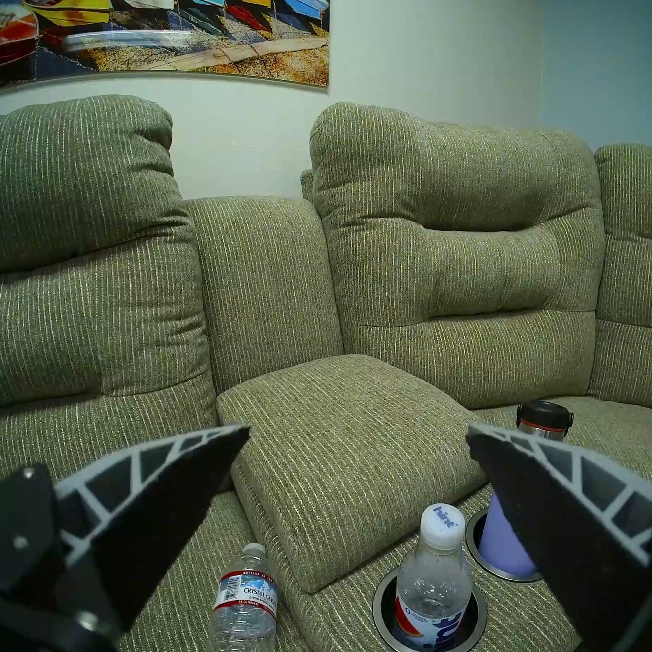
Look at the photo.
Edge to edge, the white cap at <442, 526> spans 34 millimeters.
